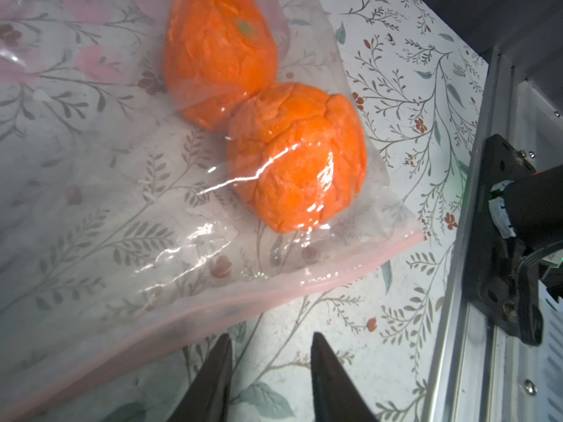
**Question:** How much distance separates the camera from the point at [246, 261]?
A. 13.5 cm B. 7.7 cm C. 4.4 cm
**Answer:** A

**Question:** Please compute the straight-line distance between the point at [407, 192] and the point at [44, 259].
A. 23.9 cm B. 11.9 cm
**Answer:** A

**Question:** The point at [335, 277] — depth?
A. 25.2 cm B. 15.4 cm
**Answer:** B

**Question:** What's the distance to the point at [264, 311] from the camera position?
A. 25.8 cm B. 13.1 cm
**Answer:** B

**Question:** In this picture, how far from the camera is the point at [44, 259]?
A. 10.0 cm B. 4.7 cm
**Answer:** A

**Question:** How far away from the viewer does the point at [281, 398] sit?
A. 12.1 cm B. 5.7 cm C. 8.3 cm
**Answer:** A

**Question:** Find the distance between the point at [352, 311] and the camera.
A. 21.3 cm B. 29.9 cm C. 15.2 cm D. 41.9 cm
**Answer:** C

